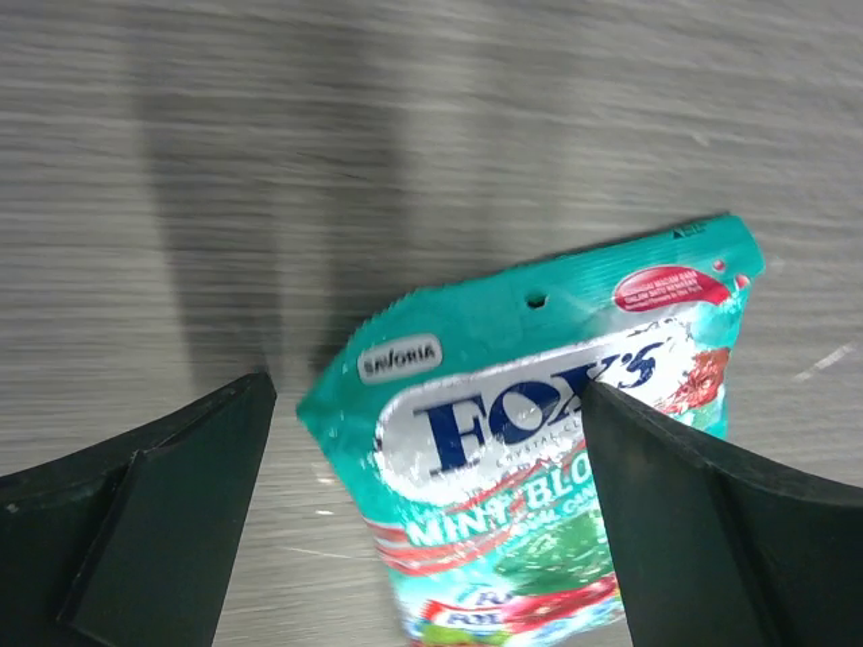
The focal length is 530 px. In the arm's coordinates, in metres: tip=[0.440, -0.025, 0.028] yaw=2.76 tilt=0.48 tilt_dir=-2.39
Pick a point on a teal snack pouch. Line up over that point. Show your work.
Teal snack pouch: pixel (445, 418)
Going straight down, the gripper lands at: (424, 386)
Gap right in the picture ~ 0.002 m
Gap up in the picture ~ 0.001 m
Picture right, in the arm's axes = (cos(yaw), sin(yaw)) = (cos(2.76), sin(2.76)) = (-0.928, 0.372)
Picture up, in the arm's axes = (-sin(yaw), cos(yaw)) = (-0.372, -0.928)
Move = gap right * picture right + gap up * picture up = 0.002 * (-0.928, 0.372) + 0.001 * (-0.372, -0.928) = (-0.002, 0.000) m
Target = tip + move = (0.440, -0.025) + (-0.002, 0.000) = (0.438, -0.025) m
Distance to move = sqrt((-0.002)**2 + 0.000**2) = 0.002 m
Already lined up (within 0.02 m)? 0.002 < 0.02, so yes
